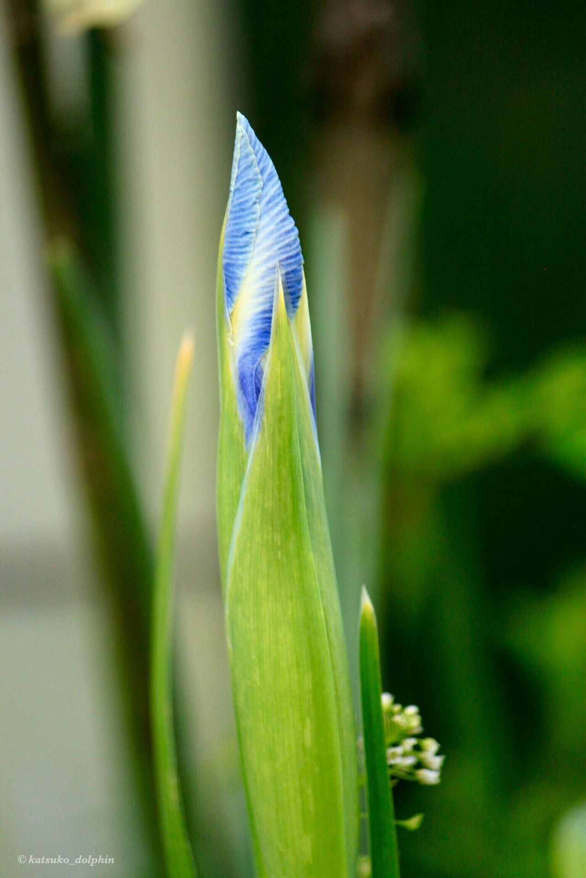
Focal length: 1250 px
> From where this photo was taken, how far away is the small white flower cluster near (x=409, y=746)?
Roughly 20.1 centimetres from the viewpoint.
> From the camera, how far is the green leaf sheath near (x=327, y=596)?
Roughly 19.3 centimetres.
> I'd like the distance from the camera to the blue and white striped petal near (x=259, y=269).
It's about 18.3 centimetres away.
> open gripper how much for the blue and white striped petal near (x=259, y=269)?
Something like 1.1 centimetres.
